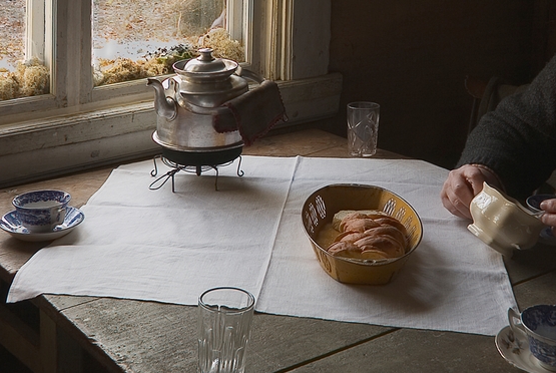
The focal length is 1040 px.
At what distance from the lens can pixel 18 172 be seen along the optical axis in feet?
7.42

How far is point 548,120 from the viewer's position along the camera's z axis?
2.26 m

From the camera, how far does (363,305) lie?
1.66 metres

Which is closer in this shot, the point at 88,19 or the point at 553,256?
the point at 553,256

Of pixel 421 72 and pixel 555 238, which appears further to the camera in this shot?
pixel 421 72

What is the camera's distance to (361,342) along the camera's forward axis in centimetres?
155

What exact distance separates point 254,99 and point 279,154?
10.6 inches

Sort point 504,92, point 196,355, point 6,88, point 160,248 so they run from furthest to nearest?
point 504,92 → point 6,88 → point 160,248 → point 196,355

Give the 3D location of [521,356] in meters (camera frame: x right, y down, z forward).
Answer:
(0.35, 0.25, 1.49)

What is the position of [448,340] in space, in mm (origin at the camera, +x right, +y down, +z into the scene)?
(257, 232, 1555)

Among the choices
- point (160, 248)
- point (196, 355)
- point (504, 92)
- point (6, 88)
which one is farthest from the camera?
point (504, 92)

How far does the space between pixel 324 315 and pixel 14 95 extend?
102 cm

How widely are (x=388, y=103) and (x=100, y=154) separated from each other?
931 millimetres

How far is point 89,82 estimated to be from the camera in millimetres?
2401

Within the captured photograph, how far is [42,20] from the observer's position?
233 cm

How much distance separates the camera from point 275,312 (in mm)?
1632

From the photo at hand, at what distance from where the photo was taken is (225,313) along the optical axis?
1.41 metres

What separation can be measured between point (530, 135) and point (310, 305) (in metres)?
0.86

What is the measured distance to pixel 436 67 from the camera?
120 inches

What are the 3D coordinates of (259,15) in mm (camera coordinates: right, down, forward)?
(-45, -436, 2684)

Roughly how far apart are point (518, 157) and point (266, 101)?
0.56 metres

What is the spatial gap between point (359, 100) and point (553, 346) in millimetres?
1564

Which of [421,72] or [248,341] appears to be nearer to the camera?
[248,341]
